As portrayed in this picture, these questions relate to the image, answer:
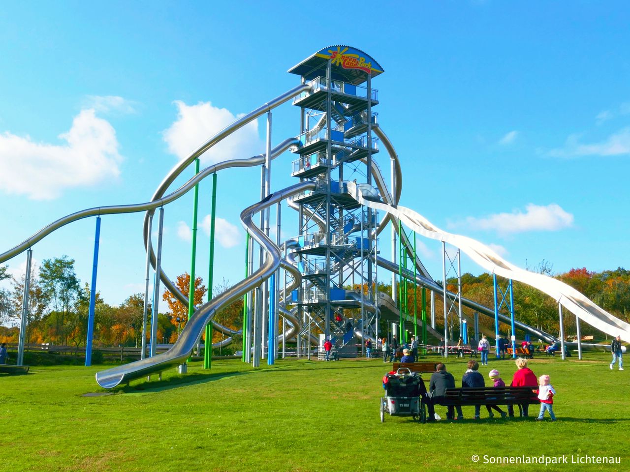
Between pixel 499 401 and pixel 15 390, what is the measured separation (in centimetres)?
1431

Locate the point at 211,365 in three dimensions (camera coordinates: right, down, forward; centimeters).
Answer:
(-498, 624, 2984)

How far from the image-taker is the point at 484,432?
409 inches

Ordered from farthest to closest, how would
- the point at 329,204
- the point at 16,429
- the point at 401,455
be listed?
1. the point at 329,204
2. the point at 16,429
3. the point at 401,455

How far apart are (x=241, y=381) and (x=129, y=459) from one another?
11239 mm

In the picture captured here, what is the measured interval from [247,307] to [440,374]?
18003mm

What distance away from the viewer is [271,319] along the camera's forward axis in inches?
1155

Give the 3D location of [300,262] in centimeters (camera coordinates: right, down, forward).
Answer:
(-90, 168, 3944)

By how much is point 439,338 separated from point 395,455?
117ft

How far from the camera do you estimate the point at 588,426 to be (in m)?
10.8

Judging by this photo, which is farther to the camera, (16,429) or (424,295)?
(424,295)

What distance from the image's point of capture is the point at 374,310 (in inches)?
1507

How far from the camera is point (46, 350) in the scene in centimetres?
4203

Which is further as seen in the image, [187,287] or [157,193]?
[187,287]

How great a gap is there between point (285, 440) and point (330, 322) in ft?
97.4

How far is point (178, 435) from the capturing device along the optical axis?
1043 centimetres

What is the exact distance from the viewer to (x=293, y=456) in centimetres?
886

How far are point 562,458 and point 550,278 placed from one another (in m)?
16.5

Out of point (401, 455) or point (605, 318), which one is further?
point (605, 318)

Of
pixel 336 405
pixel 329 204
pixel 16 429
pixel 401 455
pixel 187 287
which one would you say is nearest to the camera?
pixel 401 455

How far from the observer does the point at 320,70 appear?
4106 cm

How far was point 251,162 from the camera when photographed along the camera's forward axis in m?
34.6

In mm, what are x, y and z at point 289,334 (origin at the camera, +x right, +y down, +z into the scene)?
(-1983, 7681, 48312)
